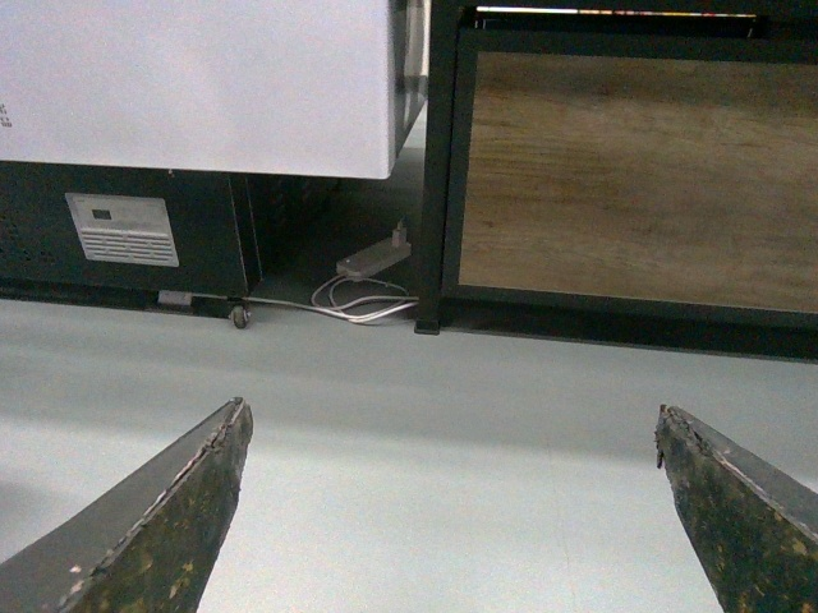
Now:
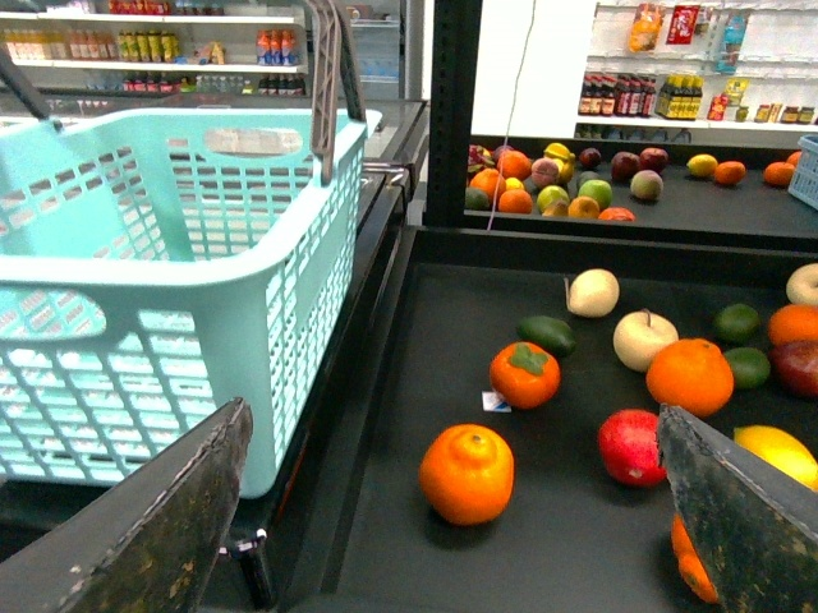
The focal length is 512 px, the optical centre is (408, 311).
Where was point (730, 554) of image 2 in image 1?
on the gripper
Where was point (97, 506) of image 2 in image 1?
on the gripper
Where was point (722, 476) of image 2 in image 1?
on the gripper
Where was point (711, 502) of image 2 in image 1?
on the gripper
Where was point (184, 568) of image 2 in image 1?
on the gripper
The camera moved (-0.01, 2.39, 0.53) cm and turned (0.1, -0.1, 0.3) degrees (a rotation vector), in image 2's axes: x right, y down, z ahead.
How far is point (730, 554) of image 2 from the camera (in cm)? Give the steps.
Match in image 1: it moves with the camera, so can't triangulate
Estimated depth ≈ 8.1 cm
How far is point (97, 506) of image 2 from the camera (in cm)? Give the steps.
Match in image 1: it moves with the camera, so can't triangulate
Estimated depth ≈ 6.9 cm
